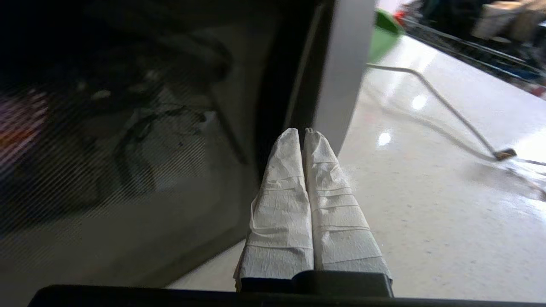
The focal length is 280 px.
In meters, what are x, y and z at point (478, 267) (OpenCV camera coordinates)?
(0.227, 0.126, 0.303)

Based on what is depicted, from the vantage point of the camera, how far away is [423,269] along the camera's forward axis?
0.964 feet

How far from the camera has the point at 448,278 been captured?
291 mm

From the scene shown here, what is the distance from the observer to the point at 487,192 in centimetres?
37.3

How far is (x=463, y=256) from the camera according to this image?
12.22 inches

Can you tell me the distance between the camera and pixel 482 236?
0.330 metres

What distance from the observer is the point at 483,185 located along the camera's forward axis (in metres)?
0.380

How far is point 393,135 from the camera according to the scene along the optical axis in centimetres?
42.0

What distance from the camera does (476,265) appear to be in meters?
0.305

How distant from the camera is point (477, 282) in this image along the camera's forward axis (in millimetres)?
292
